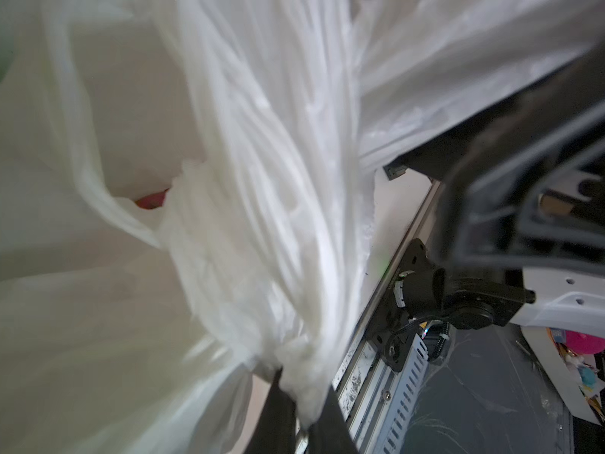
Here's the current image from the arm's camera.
Input: The spot at (564, 433) is it farther from camera than the spot at (402, 429)?
Output: yep
Input: farther from camera: the spot at (341, 415) or the spot at (402, 378)?
Output: spot at (402, 378)
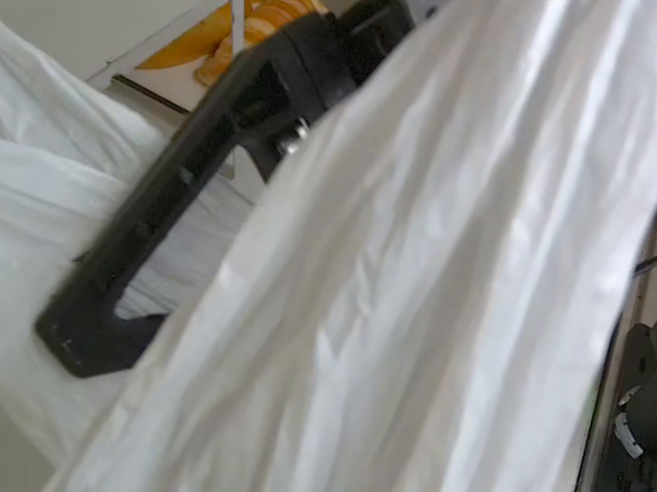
Input: The spot at (322, 22) is it farther from camera than the spot at (610, 455)?
Output: nope
Input: farther from camera: the spot at (119, 16) or the spot at (337, 32)?
Output: spot at (119, 16)
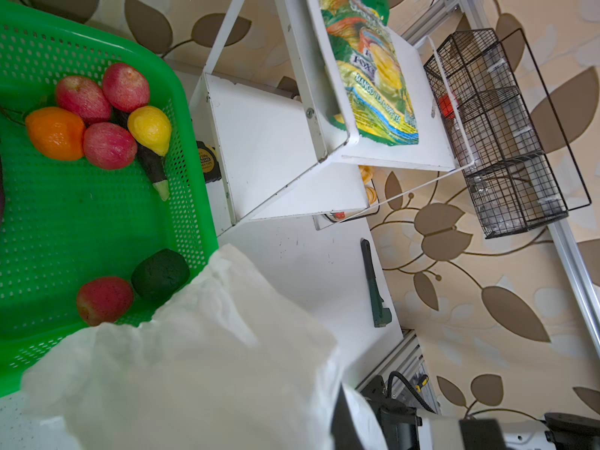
Input: The spot at (48, 170) is it farther from camera than the spot at (368, 273)?
Output: nope
Input: farther from camera: the spot at (146, 62) or the spot at (422, 236)?
Output: spot at (422, 236)
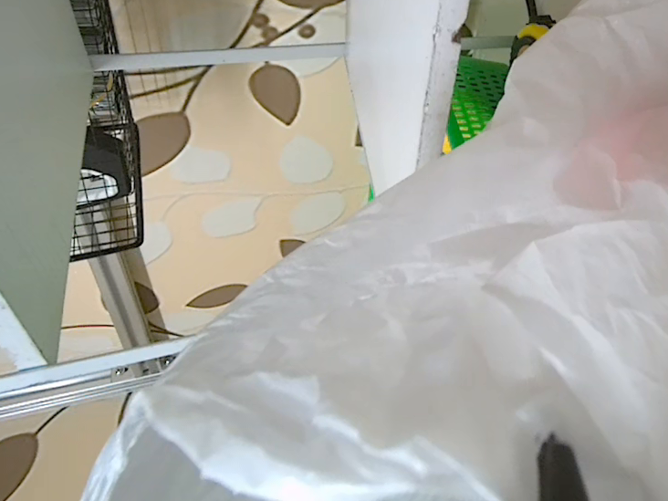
Input: The spot at (348, 449) is it farther from camera than the spot at (277, 220)?
Output: nope
Input: farther from camera: the spot at (32, 83) or the spot at (172, 61)?
Output: spot at (172, 61)
